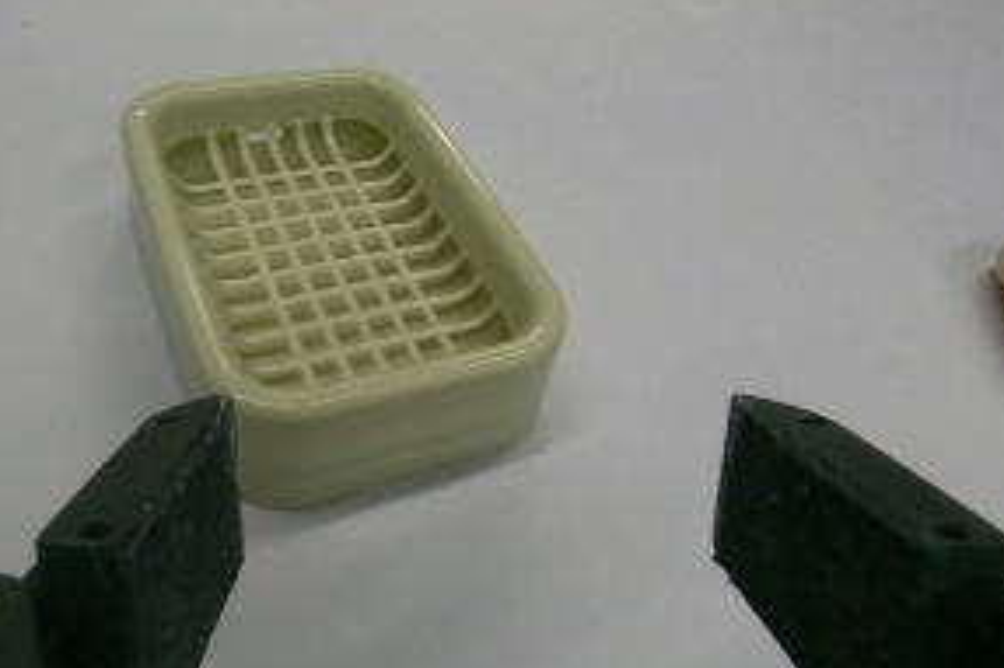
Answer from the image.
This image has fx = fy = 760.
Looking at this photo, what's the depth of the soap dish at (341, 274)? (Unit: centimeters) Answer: about 19.8 centimeters
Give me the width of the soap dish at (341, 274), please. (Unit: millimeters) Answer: about 87 millimeters
